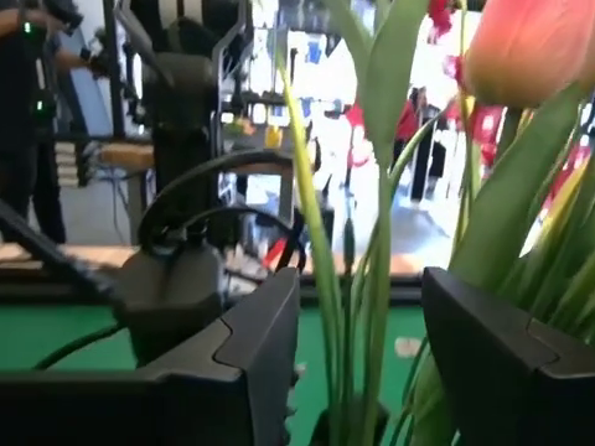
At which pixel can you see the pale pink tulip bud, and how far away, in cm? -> x=533, y=45, 9.2 cm
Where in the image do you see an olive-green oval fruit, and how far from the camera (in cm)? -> This image doesn't seem to have an olive-green oval fruit in it.
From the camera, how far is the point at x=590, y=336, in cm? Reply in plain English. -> Looking through the camera, the point at x=590, y=336 is about 10.3 cm away.
